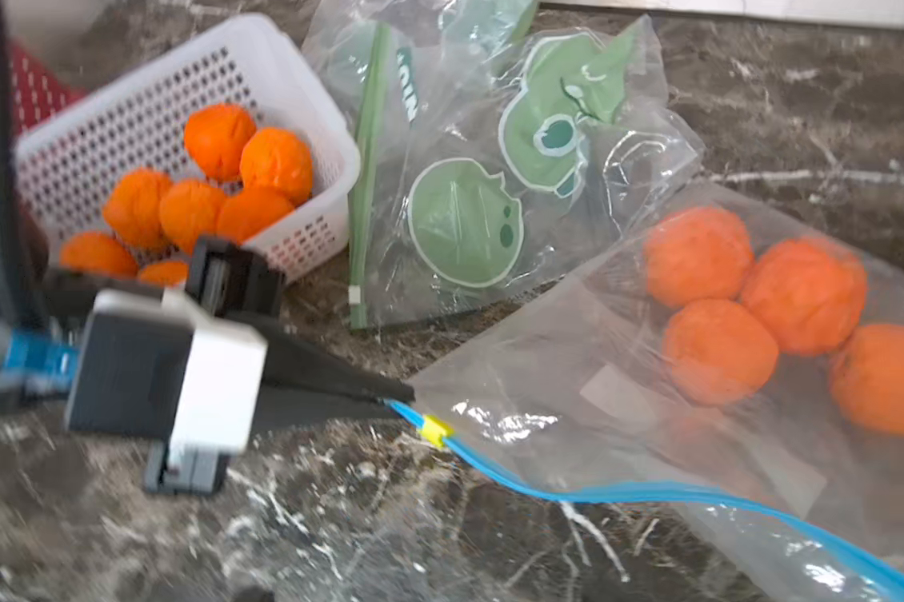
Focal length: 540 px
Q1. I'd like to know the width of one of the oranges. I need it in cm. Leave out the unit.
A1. 7.1

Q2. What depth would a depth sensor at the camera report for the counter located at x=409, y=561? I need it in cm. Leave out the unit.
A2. 38.3

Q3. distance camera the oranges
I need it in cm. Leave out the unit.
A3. 35.2

